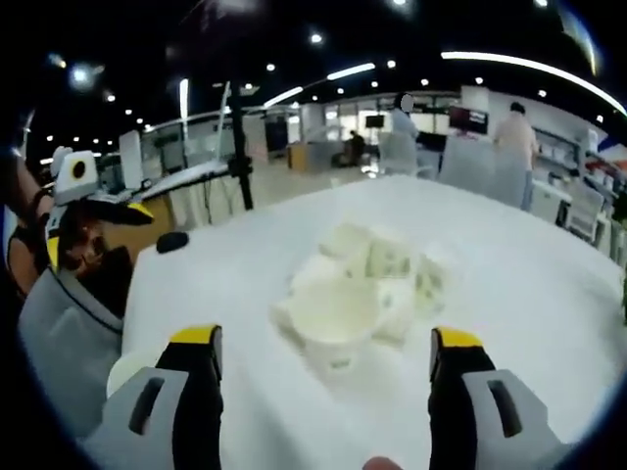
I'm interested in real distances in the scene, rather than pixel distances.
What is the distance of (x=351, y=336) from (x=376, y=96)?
6.44 metres

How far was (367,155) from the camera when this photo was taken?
5302 millimetres

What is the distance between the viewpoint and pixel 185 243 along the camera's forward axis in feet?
1.42

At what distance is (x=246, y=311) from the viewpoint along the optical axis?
0.26 meters

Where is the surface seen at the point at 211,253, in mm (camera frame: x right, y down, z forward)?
(-239, 32, 396)

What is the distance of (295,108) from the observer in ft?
17.08

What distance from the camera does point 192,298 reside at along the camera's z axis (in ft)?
0.90

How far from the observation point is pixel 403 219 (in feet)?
1.64

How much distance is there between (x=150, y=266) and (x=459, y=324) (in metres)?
0.59

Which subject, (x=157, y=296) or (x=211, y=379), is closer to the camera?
(x=211, y=379)

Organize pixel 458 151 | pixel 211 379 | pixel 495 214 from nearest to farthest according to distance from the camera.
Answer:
pixel 211 379 < pixel 495 214 < pixel 458 151

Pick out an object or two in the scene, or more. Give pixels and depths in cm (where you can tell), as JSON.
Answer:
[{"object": "paper cups", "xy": [358, 284], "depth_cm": 18.2}, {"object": "white table", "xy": [509, 264]}]

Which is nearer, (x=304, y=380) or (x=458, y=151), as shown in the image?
(x=304, y=380)

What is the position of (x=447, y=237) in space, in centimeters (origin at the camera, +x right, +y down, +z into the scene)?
(28.0, -0.2, 41.3)

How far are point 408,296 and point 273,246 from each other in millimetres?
292

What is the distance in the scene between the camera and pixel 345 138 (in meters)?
5.32

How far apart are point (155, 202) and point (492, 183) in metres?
2.27

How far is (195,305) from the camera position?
0.26 m
